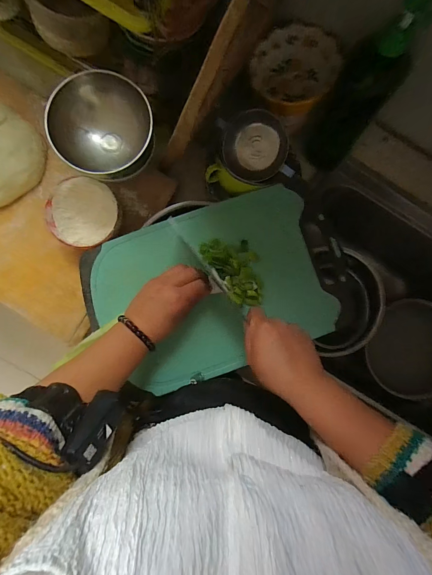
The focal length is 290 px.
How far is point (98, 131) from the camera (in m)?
0.384
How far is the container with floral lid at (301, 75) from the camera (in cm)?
47.7
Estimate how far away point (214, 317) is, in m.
0.463
